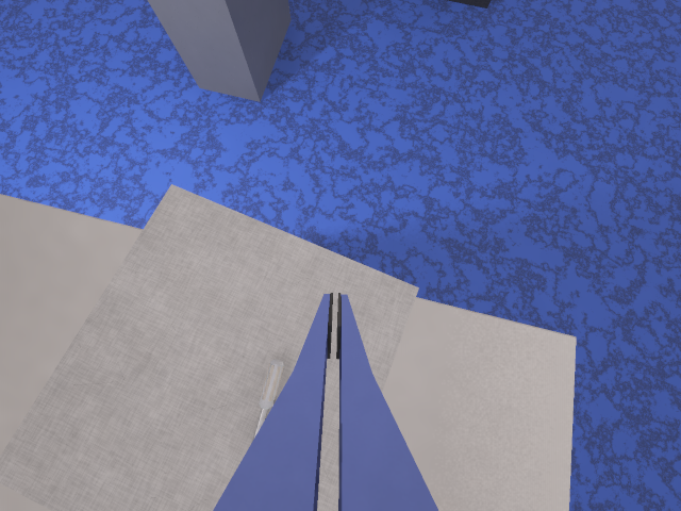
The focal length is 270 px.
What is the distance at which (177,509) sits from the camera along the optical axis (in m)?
0.294

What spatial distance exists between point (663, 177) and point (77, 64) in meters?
2.680

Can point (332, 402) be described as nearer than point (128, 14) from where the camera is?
Yes

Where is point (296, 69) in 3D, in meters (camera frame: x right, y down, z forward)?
(-0.207, -0.871, 1.248)

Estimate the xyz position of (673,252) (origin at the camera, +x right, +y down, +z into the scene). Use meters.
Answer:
(1.353, -0.011, 1.083)

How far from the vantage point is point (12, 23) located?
1273mm

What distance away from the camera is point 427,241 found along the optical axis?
42.21 inches

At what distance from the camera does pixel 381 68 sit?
4.132ft

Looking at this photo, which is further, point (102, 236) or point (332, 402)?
point (102, 236)

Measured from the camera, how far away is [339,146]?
1.161 metres

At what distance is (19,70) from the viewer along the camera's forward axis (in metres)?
1.214

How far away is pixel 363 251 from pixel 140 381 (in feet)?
2.701

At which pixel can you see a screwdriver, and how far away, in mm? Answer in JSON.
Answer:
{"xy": [268, 391], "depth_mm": 308}

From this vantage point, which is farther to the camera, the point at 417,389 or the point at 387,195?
the point at 387,195

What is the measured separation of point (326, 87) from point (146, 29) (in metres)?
0.927

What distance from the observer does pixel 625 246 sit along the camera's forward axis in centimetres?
108.5

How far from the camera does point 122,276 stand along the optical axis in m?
0.350

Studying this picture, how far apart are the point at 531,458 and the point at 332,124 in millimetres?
1228
